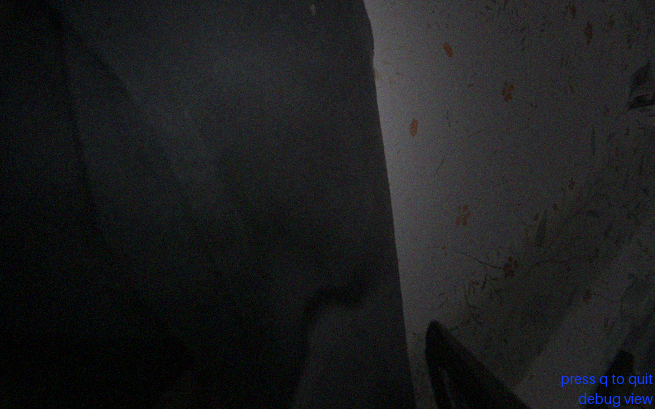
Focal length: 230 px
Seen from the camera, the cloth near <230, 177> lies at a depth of 86 mm.
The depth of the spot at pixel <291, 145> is 96 mm.
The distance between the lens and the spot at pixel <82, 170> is 68 mm.
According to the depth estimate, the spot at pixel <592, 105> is 218 mm from the camera.
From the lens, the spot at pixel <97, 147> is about 68 mm away.
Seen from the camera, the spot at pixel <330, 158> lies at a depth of 107 mm.
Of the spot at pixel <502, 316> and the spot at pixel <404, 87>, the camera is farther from the spot at pixel <502, 316>.
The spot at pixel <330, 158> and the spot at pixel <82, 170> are 85 mm apart.
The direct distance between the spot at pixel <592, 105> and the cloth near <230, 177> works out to 325 mm.
